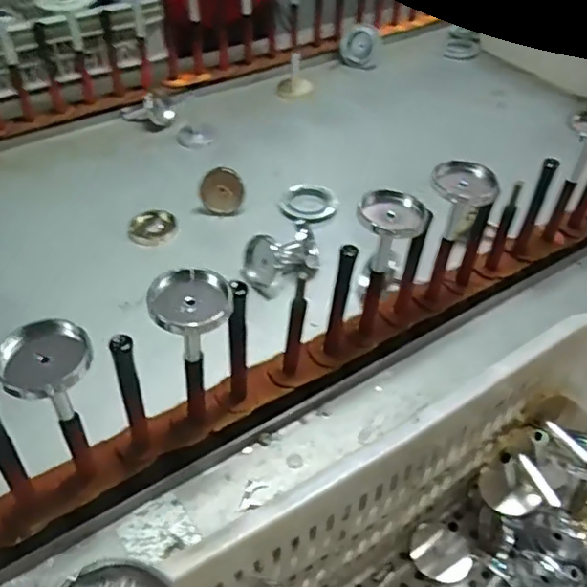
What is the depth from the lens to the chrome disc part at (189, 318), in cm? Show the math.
Edges: (190, 268), (190, 362)
True span across the view: about 7.8 cm
Apparent span = 362 - 268 = 94 px
Focal length: about 600 px
Depth = focal length * true span / apparent span = 600 * 7.8 / 94 = 49.8 cm
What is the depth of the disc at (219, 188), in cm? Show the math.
Edges: (221, 166), (221, 216)
True span across the view: about 7.2 cm
Apparent span = 216 - 166 = 50 px
Depth = focal length * true span / apparent span = 600 * 7.2 / 50 = 86.4 cm
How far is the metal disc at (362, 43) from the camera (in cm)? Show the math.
Edges: (359, 24), (359, 68)
True span across the view: about 9.3 cm
Apparent span = 68 - 24 = 44 px
Depth = focal length * true span / apparent span = 600 * 9.3 / 44 = 126.8 cm
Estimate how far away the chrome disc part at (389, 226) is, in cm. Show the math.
Edges: (384, 188), (384, 273)
True span across the view: about 8.2 cm
Apparent span = 273 - 188 = 85 px
Depth = focal length * true span / apparent span = 600 * 8.2 / 85 = 57.9 cm
